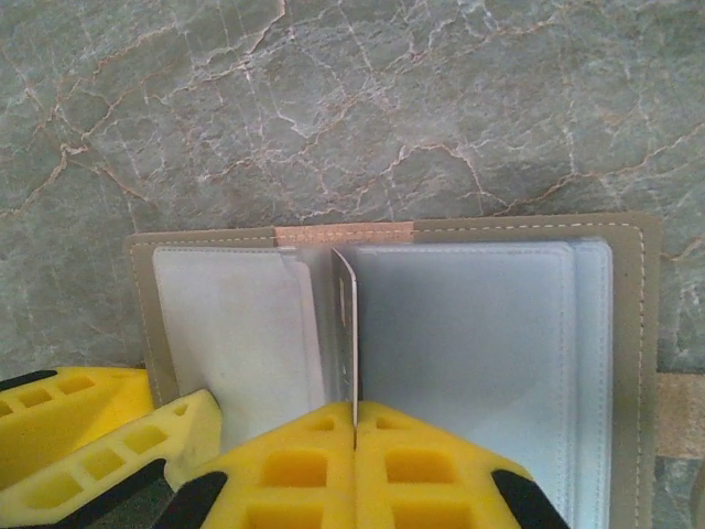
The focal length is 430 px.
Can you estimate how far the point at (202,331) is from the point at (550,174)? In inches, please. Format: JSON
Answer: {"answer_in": 4.7}
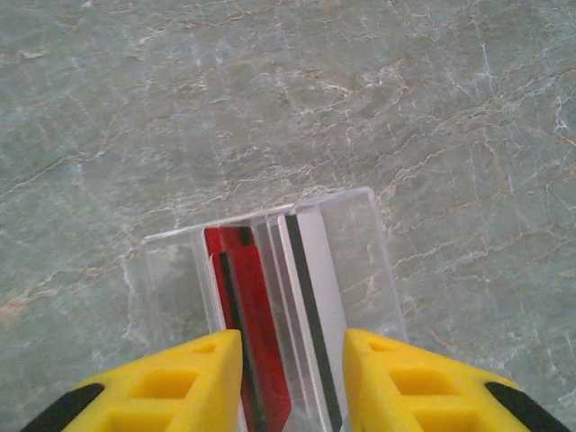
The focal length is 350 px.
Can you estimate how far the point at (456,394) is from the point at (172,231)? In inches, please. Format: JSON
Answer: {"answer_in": 6.7}
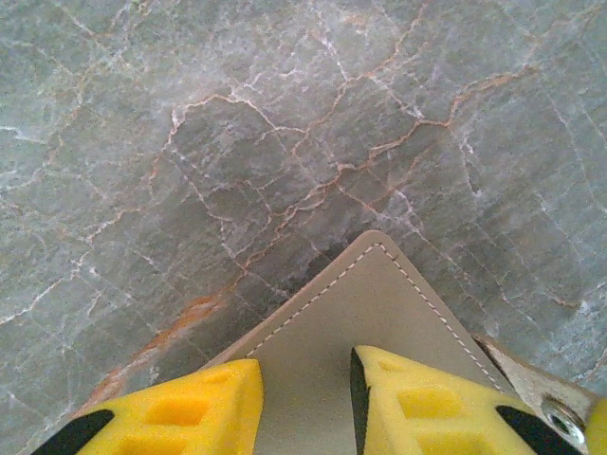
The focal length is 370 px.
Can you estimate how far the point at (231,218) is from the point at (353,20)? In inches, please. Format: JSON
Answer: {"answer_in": 2.4}
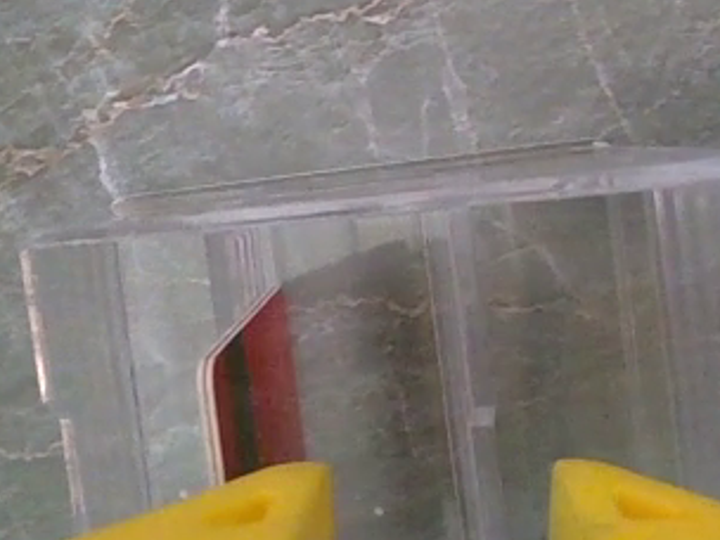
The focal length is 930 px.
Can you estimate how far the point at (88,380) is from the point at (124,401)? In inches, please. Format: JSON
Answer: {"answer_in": 0.3}
